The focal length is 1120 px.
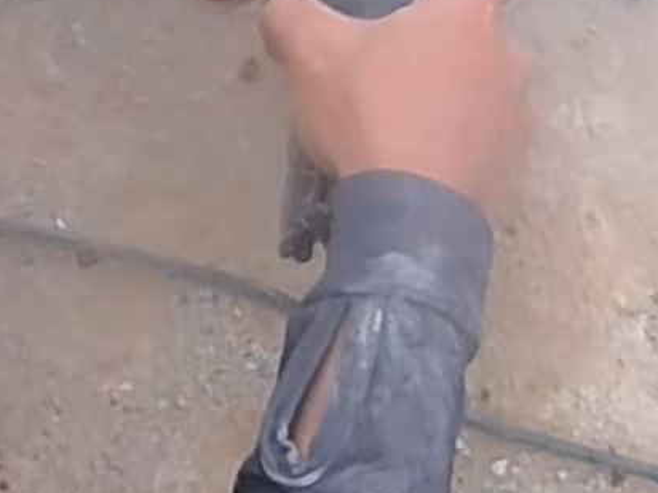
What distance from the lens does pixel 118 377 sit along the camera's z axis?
19.68 inches

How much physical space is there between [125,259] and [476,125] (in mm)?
208

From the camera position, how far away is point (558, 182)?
1.658 feet

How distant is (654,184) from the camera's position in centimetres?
50.3

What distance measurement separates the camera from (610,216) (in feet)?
1.65

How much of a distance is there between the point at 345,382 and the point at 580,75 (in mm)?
262

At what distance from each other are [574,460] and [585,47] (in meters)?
0.19

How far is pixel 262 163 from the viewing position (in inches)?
19.89

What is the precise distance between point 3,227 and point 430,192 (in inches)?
10.04

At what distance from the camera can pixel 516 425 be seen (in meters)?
0.49

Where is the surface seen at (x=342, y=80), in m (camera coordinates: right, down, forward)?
(0.004, -0.053, 0.353)

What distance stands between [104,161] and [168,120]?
3.4 centimetres

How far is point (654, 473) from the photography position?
48.1 centimetres

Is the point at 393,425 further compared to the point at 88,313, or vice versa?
the point at 88,313

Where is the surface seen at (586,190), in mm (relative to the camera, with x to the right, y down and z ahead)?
(117, -26, 504)

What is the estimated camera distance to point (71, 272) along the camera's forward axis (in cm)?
50.4

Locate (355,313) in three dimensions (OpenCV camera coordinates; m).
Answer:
(0.007, 0.018, 0.311)

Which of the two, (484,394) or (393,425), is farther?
(484,394)

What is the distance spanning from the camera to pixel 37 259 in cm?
50.5

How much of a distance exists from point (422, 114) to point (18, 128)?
246 millimetres
